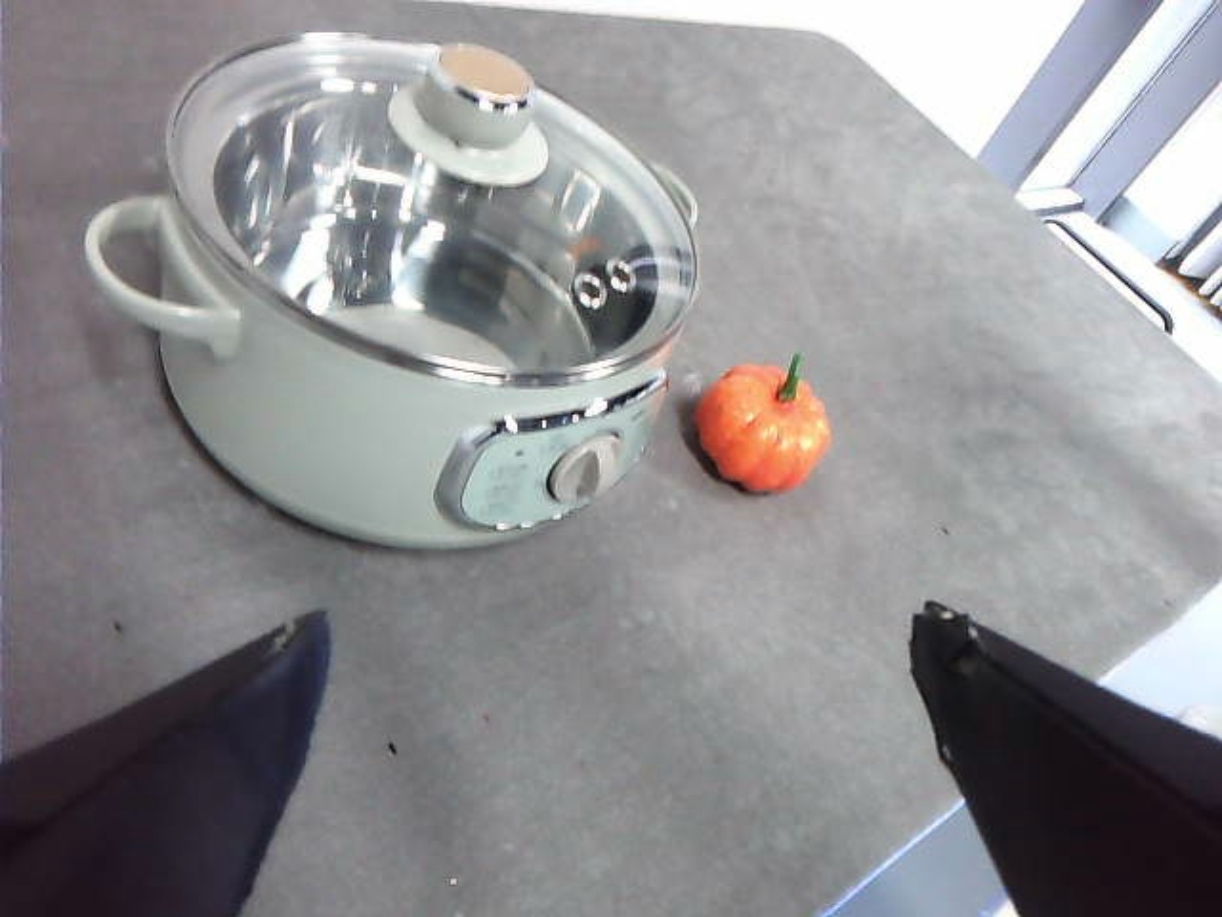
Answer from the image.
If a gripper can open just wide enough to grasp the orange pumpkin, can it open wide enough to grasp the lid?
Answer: No.
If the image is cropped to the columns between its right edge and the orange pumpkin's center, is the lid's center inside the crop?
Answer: No.
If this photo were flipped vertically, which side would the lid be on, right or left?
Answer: Left.
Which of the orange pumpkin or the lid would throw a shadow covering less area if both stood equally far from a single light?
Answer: The orange pumpkin.
